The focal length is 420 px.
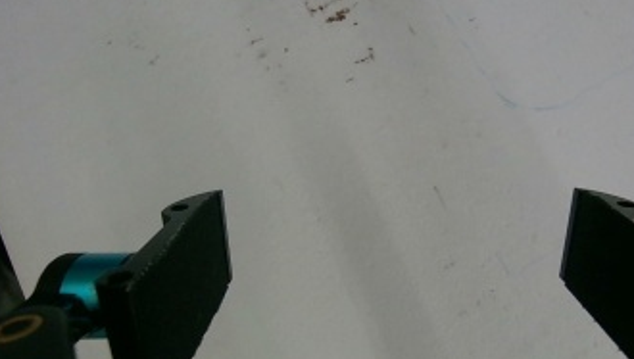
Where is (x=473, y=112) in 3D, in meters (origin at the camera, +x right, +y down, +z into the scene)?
(0.097, -0.042, 0.253)

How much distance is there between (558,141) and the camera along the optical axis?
247 mm

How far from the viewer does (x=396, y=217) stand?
0.804 feet

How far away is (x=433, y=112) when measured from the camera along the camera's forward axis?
255mm

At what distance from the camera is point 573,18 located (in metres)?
0.260

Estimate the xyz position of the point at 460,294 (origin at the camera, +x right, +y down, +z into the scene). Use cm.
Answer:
(8.3, 6.7, 23.5)

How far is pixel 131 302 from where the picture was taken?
2.55 inches

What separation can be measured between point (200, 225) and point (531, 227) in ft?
0.701

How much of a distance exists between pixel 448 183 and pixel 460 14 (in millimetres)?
112

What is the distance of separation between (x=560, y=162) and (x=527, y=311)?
3.65 inches

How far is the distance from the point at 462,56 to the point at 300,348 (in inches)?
7.98

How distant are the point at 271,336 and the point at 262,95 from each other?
0.144 meters

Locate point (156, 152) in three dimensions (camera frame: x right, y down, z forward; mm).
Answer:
(-96, -16, 261)

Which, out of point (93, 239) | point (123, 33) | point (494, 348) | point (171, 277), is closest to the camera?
point (171, 277)

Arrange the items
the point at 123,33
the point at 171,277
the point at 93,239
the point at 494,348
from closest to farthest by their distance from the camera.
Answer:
the point at 171,277
the point at 494,348
the point at 93,239
the point at 123,33

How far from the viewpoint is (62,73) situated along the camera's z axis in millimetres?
275

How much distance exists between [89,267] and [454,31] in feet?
0.825

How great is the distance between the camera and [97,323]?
73 millimetres

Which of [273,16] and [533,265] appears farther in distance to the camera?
[273,16]

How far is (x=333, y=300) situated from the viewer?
0.239 meters

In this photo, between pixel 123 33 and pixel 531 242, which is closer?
pixel 531 242

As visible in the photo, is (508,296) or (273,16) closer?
(508,296)

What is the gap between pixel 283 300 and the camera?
9.50 inches
